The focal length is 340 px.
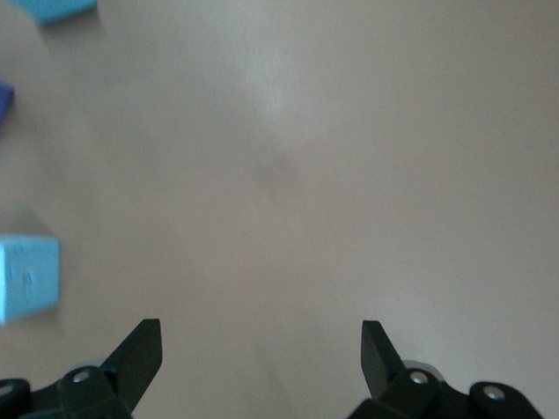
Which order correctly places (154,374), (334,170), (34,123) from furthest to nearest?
1. (34,123)
2. (334,170)
3. (154,374)

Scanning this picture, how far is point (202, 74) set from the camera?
0.320 m

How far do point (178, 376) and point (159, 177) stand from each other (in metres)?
0.194

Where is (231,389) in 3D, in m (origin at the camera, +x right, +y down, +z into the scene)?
(-0.046, 0.173, 0.325)

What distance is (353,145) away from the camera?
31.0 centimetres

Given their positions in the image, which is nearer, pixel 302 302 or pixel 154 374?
pixel 154 374

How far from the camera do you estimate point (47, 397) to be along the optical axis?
10.2 cm

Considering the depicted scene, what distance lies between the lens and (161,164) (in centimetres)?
32.5

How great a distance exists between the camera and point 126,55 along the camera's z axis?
1.066 feet

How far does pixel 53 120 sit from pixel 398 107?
329 mm

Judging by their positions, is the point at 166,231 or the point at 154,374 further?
the point at 166,231

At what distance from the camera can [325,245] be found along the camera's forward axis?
0.315m

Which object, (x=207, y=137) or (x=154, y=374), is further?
(x=207, y=137)

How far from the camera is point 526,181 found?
29.9 cm

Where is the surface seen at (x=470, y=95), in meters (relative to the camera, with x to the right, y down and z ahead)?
(0.170, -0.102, 0.301)

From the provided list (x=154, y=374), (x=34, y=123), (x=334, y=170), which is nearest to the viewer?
(x=154, y=374)

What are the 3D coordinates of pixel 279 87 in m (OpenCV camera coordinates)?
(0.000, -0.112, 0.314)

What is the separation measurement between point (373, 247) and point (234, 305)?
14.1 centimetres

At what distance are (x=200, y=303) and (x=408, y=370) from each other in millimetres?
249

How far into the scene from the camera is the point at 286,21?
1.024 feet

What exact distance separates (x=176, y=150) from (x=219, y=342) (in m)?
0.188

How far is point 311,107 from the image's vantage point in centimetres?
31.2

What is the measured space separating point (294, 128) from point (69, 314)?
0.287 m
